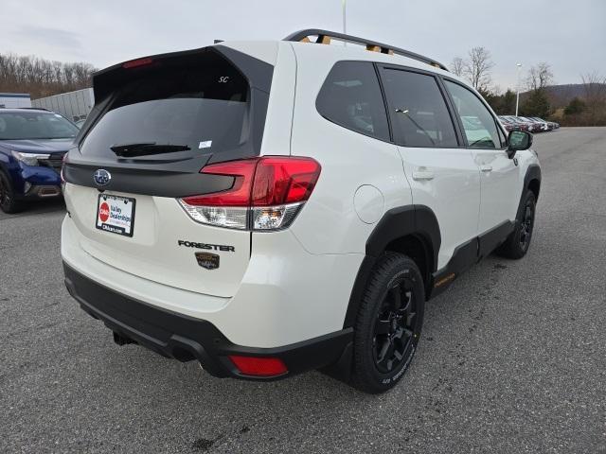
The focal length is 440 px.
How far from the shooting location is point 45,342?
2961 mm

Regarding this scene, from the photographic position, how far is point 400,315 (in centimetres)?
246

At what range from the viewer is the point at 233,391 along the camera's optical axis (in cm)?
243

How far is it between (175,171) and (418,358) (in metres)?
1.88

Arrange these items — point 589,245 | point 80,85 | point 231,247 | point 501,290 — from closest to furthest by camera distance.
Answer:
point 231,247, point 501,290, point 589,245, point 80,85

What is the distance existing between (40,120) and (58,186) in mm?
1975

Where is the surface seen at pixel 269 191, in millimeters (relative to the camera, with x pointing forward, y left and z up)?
(1671, 127, 135)

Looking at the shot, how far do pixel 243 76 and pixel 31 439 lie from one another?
1950mm

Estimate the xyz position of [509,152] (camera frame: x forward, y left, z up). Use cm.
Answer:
(373, -175, 63)

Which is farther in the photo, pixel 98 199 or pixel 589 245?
pixel 589 245

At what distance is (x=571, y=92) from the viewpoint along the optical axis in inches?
2731

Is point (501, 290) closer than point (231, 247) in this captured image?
No

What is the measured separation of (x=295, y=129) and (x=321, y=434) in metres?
1.43

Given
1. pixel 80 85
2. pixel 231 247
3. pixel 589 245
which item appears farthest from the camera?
pixel 80 85

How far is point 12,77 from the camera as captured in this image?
69625 millimetres

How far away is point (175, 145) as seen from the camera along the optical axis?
1907 mm

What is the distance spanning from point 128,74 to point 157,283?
1178mm

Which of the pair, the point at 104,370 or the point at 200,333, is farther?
the point at 104,370

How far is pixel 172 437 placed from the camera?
209 cm

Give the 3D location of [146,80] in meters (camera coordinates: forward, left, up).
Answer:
(2.31, 0.82, 0.77)

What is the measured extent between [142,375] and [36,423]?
556mm

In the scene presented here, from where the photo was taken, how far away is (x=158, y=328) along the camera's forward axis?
75.0 inches

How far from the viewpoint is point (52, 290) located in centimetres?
382
